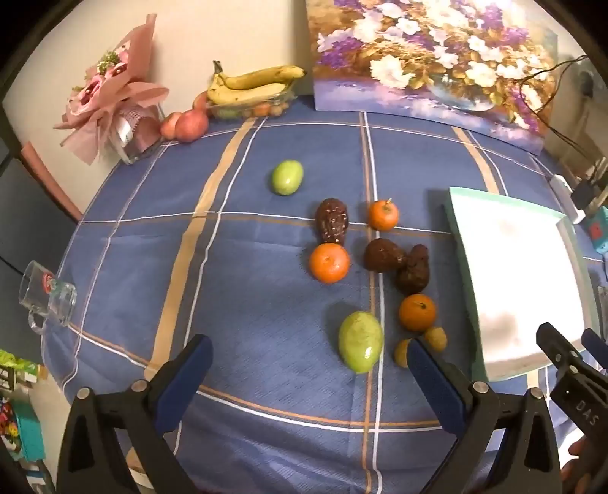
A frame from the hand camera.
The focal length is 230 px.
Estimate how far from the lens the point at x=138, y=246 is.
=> 11.5 in
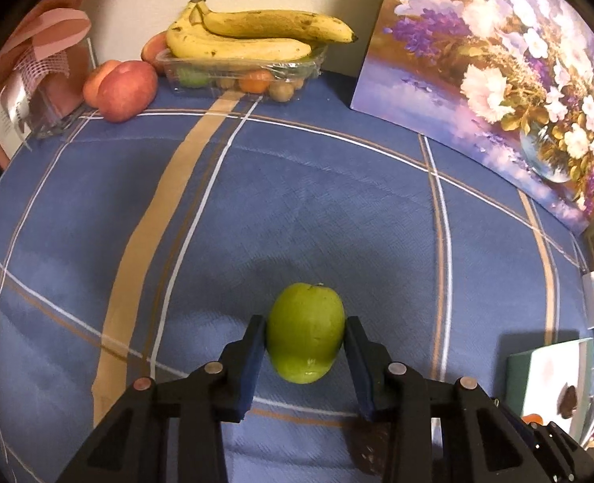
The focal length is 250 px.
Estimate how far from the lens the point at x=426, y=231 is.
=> 7.3 in
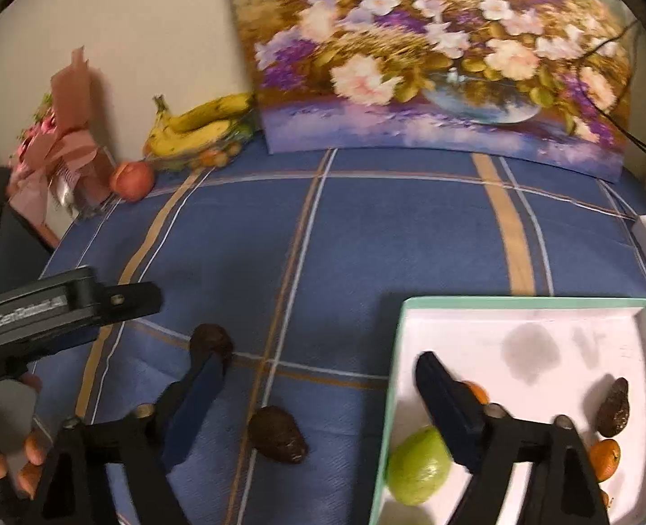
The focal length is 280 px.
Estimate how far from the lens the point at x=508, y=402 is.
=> 5.8 in
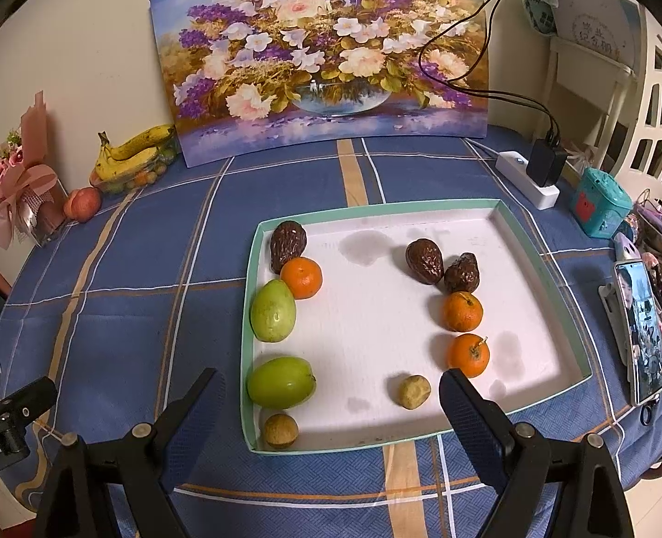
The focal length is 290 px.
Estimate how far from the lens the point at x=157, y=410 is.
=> 8.0 in
